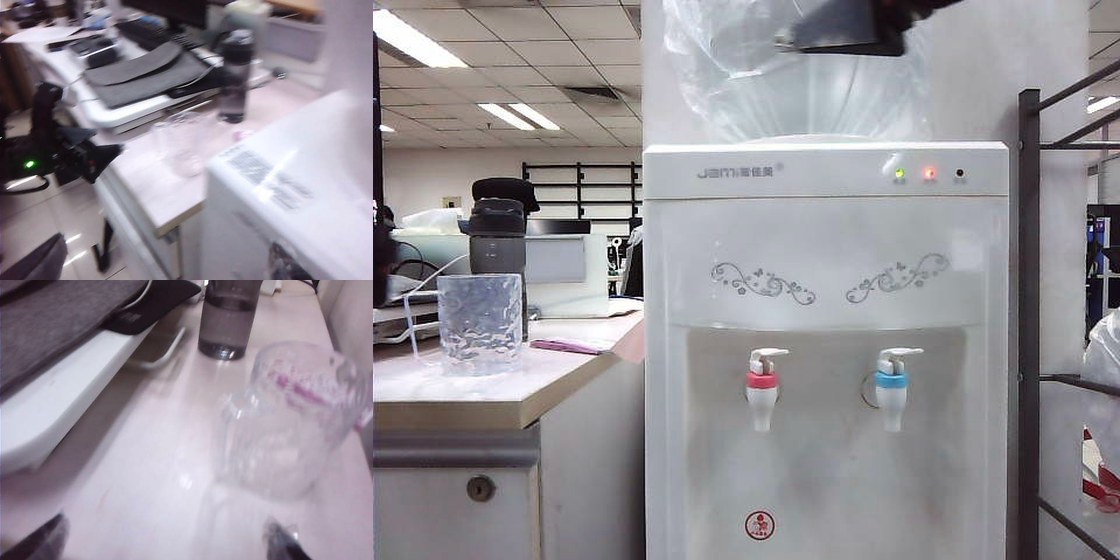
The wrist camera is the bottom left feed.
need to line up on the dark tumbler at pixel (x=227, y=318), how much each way 53 millimeters right / 28 millimeters up
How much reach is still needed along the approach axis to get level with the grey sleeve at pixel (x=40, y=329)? 185 millimeters
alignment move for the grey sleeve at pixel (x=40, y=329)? 129 millimeters left / 34 millimeters up
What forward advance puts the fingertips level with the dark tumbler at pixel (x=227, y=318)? 308 millimeters
